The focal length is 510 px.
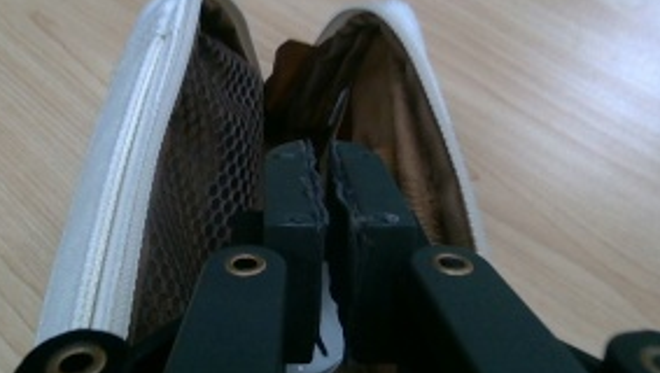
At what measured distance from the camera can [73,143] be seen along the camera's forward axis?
0.224m

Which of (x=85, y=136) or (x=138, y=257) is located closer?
(x=138, y=257)

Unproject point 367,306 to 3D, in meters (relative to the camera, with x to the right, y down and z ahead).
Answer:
(0.006, 0.019, 0.083)

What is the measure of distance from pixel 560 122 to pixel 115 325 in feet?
0.804

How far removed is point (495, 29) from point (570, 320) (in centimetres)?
15.9

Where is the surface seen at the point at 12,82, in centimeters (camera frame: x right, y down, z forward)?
(-15.9, -5.2, 23.5)

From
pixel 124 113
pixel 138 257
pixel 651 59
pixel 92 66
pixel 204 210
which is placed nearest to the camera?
pixel 138 257

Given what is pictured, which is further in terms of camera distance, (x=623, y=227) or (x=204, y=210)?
(x=623, y=227)

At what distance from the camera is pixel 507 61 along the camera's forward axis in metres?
0.277

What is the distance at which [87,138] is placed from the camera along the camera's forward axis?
8.91 inches

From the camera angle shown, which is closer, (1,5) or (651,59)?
(1,5)

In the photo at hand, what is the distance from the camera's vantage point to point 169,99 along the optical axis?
0.352 ft

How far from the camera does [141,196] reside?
9.3 centimetres

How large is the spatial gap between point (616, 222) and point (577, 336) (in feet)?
0.192

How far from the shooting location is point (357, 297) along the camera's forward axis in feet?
0.270

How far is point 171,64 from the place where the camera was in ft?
0.368

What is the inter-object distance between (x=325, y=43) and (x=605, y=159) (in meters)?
0.156

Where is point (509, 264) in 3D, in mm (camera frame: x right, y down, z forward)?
(74, 32, 222)

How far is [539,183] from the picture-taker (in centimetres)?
24.3

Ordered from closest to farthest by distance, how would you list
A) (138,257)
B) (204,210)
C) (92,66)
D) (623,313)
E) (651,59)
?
(138,257)
(204,210)
(623,313)
(92,66)
(651,59)

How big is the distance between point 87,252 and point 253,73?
0.114 meters

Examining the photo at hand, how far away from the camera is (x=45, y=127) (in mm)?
226

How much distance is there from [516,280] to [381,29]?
13.0 cm
